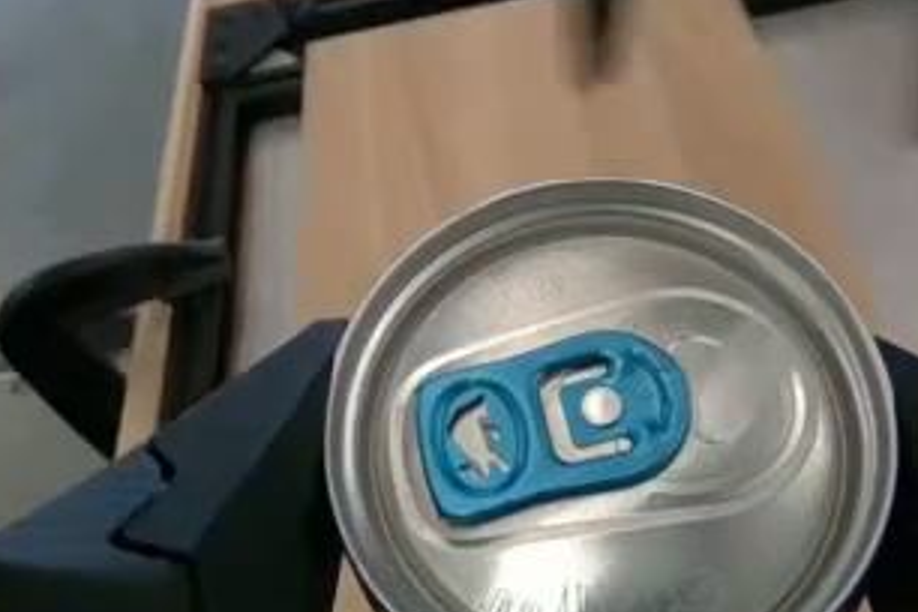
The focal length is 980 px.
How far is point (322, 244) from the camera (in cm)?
38.1
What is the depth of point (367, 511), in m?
0.084
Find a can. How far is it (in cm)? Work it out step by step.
Pixel: (613, 436)
Edge pixels: (328, 454), (895, 454)
Span in pixels = 895 - 328 = 567 px
True span ≈ 4.9 cm
Distance from the camera = focal length × true span / span in pixels = 980 × 4.9 / 567 = 8.5 cm
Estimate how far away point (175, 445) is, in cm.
7.6
